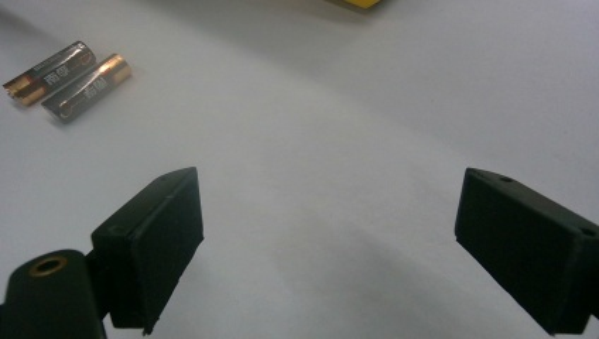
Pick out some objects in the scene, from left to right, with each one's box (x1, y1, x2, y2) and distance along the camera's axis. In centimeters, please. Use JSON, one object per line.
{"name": "black and copper battery", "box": [3, 41, 96, 106], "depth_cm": 17.6}
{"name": "black and copper battery", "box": [42, 54, 131, 123], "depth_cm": 16.4}

